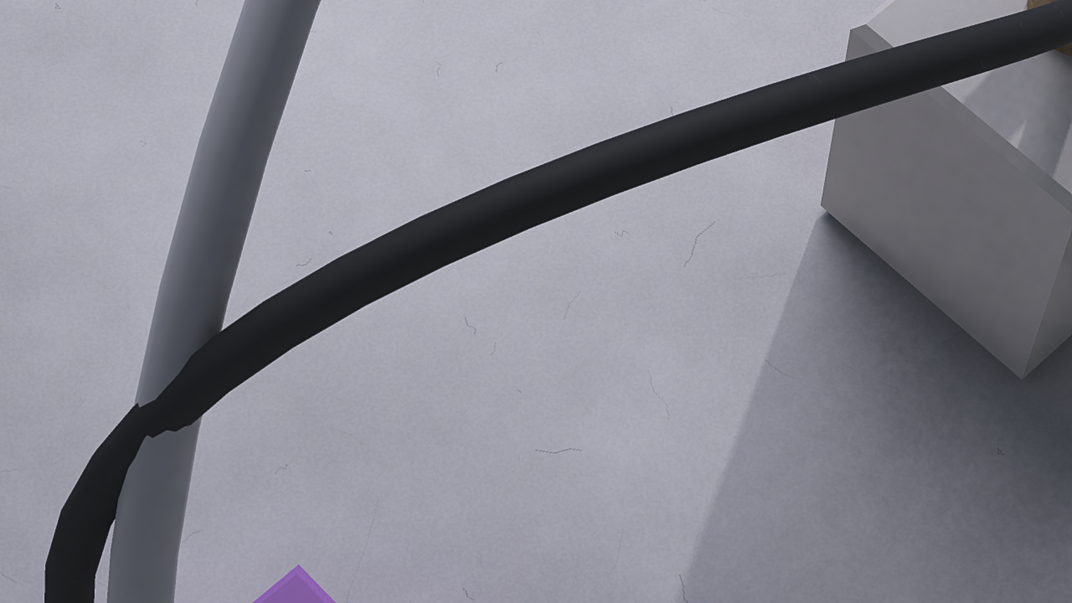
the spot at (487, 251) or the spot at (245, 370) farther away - The spot at (487, 251).
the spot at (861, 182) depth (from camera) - 0.56 m.
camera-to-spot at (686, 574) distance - 0.54 m.
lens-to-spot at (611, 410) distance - 0.56 m.
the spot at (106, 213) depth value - 0.58 m.
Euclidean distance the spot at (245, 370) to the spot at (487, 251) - 0.20 m.
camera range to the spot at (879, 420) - 0.56 m.
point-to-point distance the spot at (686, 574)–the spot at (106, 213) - 0.15 m.
